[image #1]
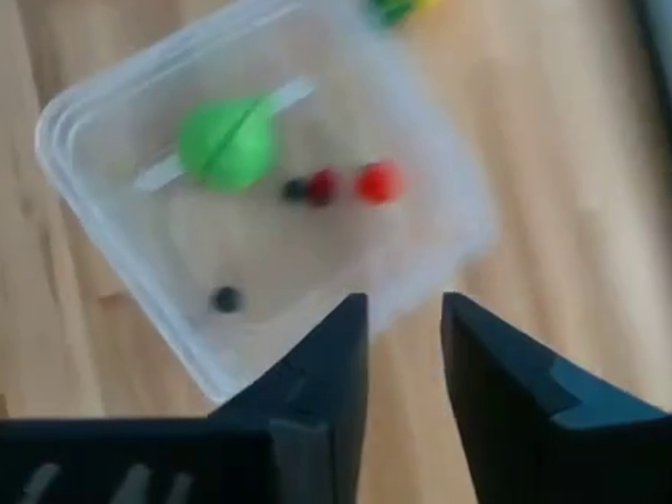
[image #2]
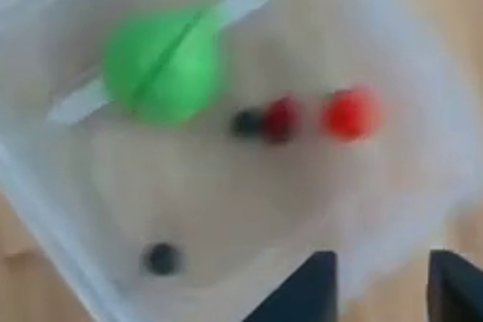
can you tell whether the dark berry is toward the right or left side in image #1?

left

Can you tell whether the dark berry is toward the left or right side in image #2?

left

